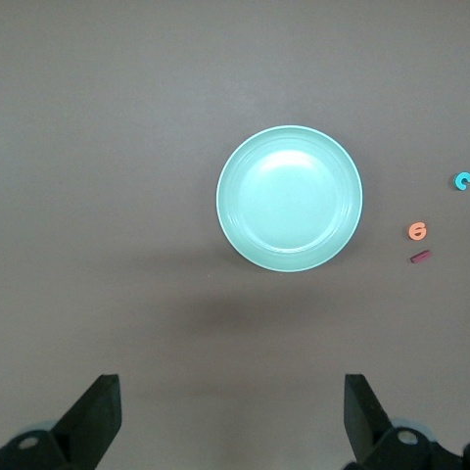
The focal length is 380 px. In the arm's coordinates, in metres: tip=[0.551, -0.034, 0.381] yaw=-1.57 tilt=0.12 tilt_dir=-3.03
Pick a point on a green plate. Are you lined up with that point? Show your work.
Green plate: at (290, 195)
Spot straight below the gripper: (246, 228)
Gap right in the image ≈ 0.061 m
Gap up in the image ≈ 0.045 m
Image right, in the arm's axes = (cos(yaw), sin(yaw)) = (cos(-1.57), sin(-1.57)) = (0.001, -1.000)
Image up, in the arm's axes = (-sin(yaw), cos(yaw)) = (1.000, 0.001)
Move = gap right * image right + gap up * image up = 0.061 * (0.001, -1.000) + 0.045 * (1.000, 0.001) = (0.045, -0.061) m
Target = tip + move = (0.551, -0.034) + (0.045, -0.061) = (0.596, -0.095) m
Length of the move = sqrt(0.045^2 + (-0.061)^2) = 0.076 m
Lined up (within 0.02 m)? 0.076 >= 0.02, so no
